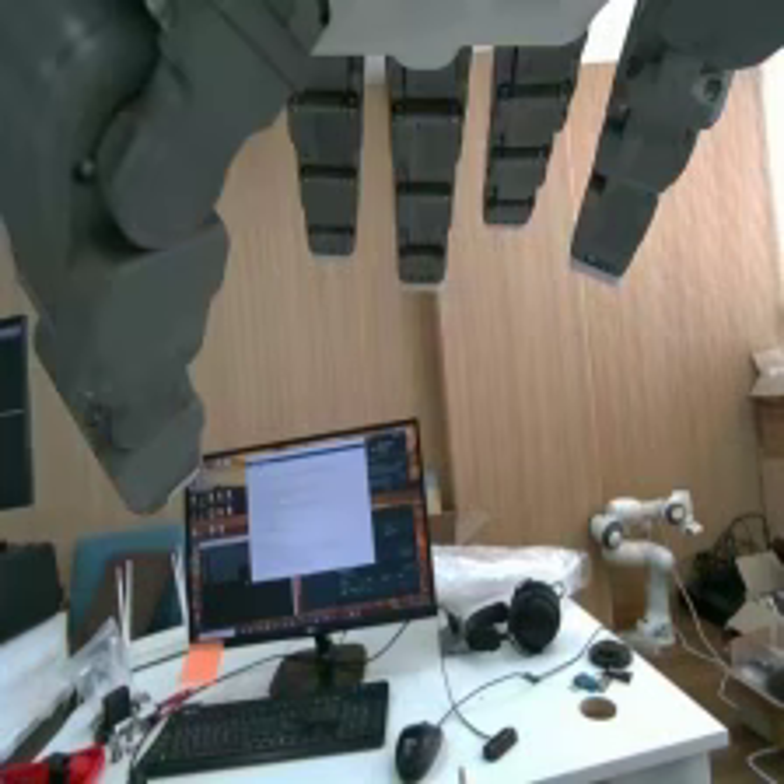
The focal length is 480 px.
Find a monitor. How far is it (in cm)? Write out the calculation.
Pixel: (306, 537)
Opposite edges: (186, 555), (426, 531)
Apparent span = sqrt((426 - 186)**2 + (555 - 531)**2) = 241 px
Physical span ~ 53.1 cm
Distance from the camera = focal length * physical span / apparent span = 480 * 53.1 / 241 = 105.8 cm
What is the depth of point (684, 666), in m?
2.346
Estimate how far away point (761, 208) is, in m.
2.836
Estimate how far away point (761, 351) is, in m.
2.807
